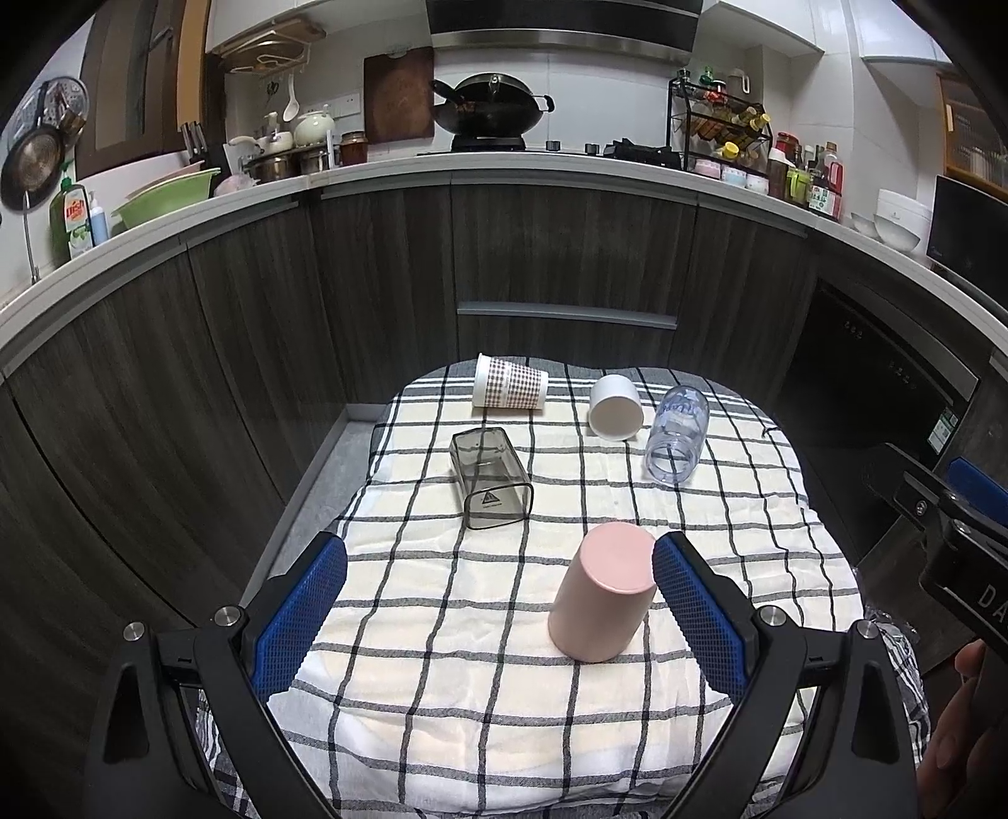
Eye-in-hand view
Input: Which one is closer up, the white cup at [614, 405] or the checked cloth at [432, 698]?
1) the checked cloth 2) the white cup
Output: 1
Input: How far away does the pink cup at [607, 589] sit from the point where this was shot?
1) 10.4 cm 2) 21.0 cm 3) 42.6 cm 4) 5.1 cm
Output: 2
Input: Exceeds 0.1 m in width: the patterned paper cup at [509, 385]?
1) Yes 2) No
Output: 2
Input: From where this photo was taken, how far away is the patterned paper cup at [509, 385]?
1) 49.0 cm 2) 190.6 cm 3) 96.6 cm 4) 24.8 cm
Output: 1
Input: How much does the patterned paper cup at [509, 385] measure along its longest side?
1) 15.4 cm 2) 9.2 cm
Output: 2
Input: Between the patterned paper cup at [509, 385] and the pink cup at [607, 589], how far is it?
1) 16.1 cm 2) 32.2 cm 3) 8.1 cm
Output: 2
